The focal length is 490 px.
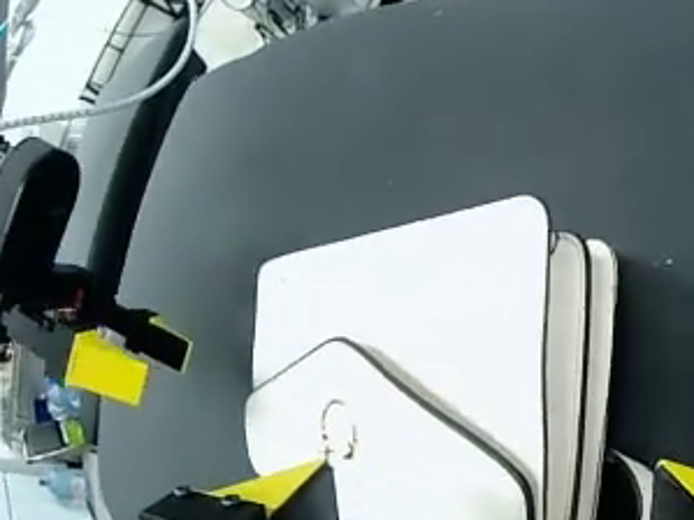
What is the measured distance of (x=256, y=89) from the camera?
1.705 ft

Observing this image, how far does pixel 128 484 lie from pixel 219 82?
0.55m

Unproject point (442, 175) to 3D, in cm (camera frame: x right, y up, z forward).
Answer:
(5.4, 5.0, 28.0)

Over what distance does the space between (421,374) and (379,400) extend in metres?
0.02

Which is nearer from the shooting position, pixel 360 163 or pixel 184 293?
pixel 360 163

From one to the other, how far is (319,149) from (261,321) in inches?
6.21

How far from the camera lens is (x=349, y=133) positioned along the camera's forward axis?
0.36 meters

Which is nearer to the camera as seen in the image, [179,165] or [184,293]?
[184,293]

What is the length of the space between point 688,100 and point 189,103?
0.68 meters

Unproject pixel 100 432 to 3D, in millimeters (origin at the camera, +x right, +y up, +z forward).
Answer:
(-435, -267, 721)

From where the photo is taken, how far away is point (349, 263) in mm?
229

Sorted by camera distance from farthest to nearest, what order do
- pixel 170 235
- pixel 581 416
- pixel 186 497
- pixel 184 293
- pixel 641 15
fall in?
pixel 170 235 > pixel 184 293 > pixel 641 15 > pixel 581 416 > pixel 186 497

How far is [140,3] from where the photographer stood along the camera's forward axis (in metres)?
4.25

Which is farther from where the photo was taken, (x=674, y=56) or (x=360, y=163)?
(x=360, y=163)

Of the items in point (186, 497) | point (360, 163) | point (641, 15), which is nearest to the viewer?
point (186, 497)

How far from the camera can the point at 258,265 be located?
407 millimetres

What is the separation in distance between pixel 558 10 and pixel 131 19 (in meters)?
5.20

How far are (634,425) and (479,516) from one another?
0.261 ft

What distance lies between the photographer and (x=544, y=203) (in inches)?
8.85

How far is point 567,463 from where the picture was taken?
0.447 ft

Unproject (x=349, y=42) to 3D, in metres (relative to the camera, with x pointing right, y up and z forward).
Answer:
(-0.008, 0.189, 0.404)

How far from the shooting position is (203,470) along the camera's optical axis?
0.42 metres

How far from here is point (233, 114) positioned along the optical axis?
0.55m
